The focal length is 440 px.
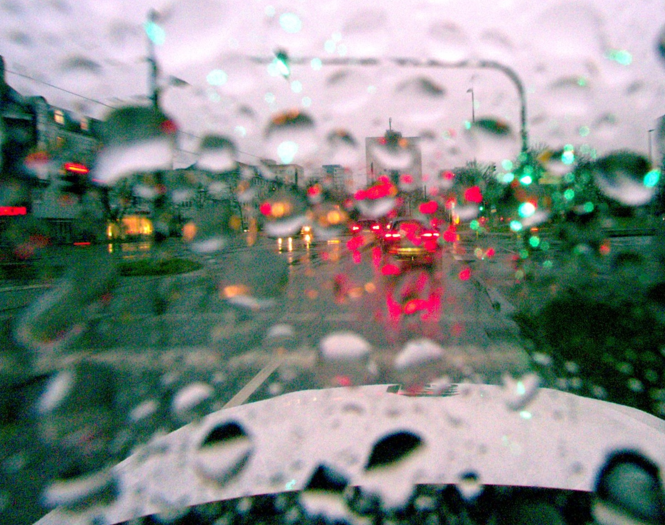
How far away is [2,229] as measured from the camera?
176 ft

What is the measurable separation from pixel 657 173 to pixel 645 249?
105 ft

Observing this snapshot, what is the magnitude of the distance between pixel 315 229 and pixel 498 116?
3552 centimetres

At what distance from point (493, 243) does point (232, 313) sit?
6.35 m

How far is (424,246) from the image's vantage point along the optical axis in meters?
12.6

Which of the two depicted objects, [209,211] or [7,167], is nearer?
[7,167]

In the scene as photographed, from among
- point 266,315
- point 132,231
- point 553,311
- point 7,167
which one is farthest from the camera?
point 7,167

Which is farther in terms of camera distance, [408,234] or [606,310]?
[408,234]

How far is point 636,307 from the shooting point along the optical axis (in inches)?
217

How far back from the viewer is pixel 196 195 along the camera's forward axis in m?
80.2

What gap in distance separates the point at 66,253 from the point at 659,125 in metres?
21.1

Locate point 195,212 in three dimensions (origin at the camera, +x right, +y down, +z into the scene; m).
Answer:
(-22.25, -8.72, 80.32)

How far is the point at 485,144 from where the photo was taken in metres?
10.1

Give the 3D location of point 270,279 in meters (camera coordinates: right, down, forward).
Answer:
(-5.91, 1.60, 47.95)

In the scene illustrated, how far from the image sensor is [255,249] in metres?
47.7

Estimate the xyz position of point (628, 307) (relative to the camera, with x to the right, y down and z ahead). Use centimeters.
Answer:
(415, 65, 556)

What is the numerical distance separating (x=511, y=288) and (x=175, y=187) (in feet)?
248

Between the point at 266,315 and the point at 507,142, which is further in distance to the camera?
the point at 507,142

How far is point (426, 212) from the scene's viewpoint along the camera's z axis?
12.5m

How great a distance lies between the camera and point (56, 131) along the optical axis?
58560 mm

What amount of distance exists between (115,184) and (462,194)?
129ft

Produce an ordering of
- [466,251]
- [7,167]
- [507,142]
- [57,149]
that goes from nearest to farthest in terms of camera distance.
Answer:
[507,142], [466,251], [7,167], [57,149]

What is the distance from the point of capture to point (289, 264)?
48.1 meters
